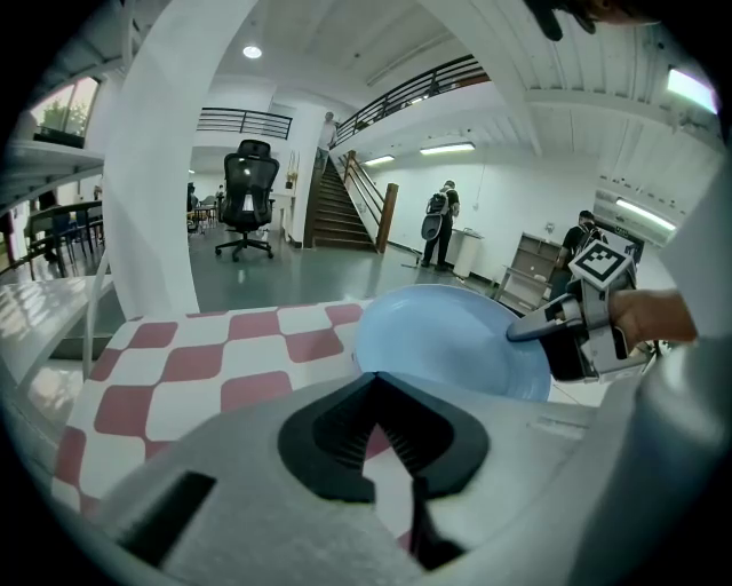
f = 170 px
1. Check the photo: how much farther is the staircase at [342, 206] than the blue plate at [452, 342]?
3.30 m
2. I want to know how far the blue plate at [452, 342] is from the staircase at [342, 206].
3.88 m
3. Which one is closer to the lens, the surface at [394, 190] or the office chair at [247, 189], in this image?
the office chair at [247, 189]
